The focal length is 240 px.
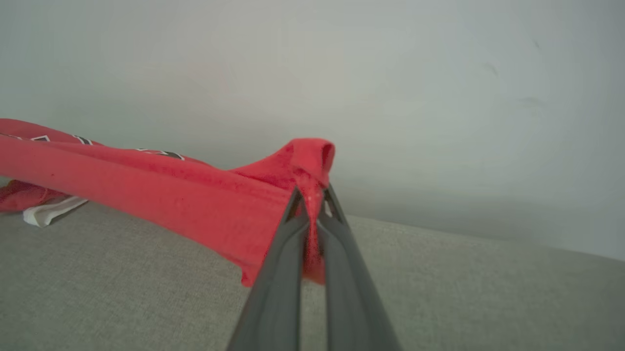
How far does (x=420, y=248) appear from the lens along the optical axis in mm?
228

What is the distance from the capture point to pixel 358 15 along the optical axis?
0.758 ft

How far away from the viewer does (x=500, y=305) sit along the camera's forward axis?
0.588 feet

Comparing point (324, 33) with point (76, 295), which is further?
point (324, 33)

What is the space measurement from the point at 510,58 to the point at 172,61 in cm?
34.0

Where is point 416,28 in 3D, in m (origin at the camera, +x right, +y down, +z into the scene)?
(0.102, -0.141, 0.227)

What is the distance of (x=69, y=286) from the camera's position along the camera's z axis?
0.18m

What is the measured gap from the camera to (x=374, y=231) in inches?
9.75

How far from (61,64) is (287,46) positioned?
0.953 ft

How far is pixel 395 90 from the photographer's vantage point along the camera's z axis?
237 mm

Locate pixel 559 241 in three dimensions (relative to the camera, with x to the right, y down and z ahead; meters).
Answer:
(0.393, 0.107, 0.359)

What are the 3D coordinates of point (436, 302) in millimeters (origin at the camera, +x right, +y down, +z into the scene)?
(96, 99, 180)

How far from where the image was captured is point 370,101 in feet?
0.82

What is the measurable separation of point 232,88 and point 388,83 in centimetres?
16.7

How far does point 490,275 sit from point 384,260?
3.63 inches

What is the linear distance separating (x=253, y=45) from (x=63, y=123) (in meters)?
0.34

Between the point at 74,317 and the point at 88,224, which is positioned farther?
the point at 88,224

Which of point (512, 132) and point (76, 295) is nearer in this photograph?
point (76, 295)

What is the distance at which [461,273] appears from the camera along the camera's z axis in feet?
0.67

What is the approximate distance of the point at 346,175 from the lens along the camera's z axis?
33.6 centimetres

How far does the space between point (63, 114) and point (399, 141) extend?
1.571 feet

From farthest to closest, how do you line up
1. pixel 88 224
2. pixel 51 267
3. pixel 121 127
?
pixel 121 127 → pixel 88 224 → pixel 51 267

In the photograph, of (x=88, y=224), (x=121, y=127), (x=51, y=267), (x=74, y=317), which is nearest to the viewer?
(x=74, y=317)
